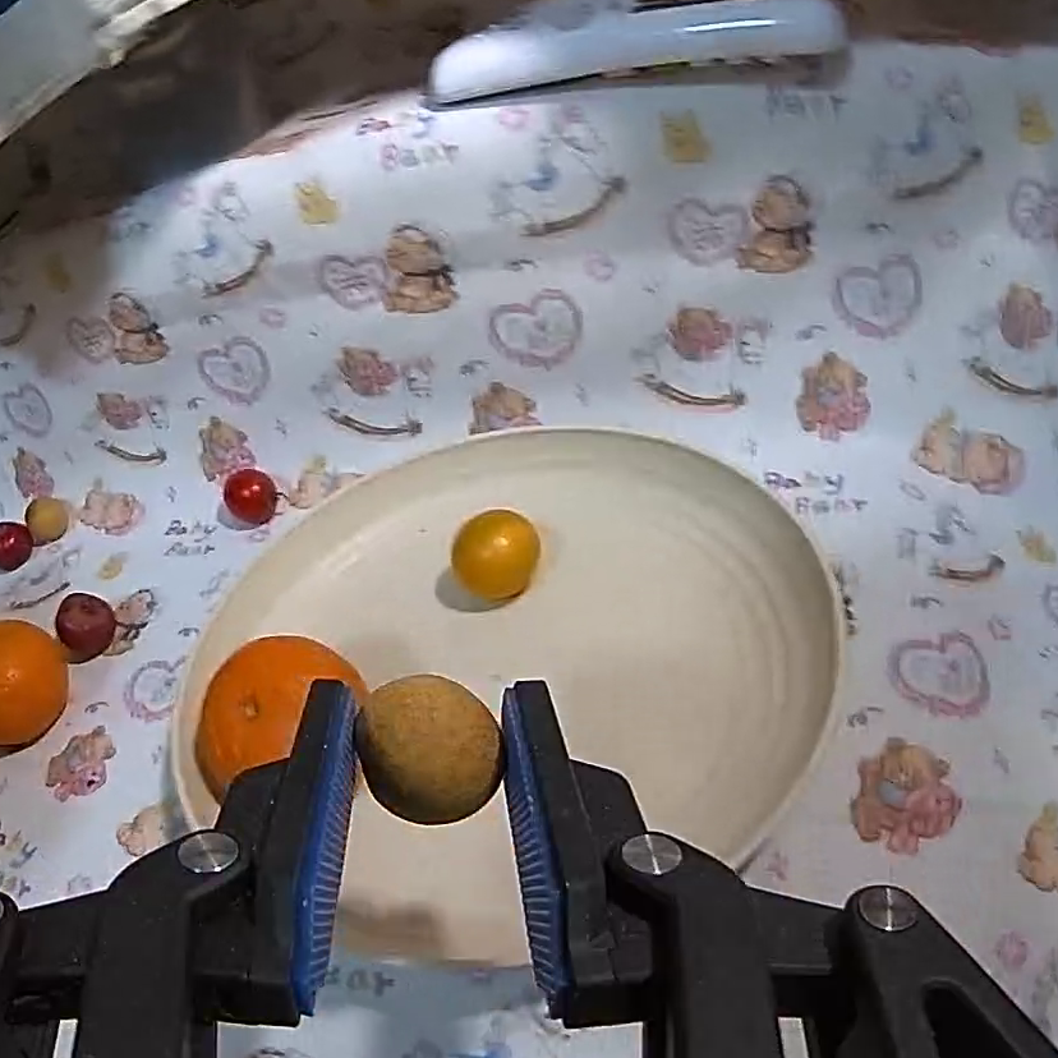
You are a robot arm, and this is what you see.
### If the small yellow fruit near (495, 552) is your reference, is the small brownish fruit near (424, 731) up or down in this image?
down

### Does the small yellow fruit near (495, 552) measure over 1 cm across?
yes

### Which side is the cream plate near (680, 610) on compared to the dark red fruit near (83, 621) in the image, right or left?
right

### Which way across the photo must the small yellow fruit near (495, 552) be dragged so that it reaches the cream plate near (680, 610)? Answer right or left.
right

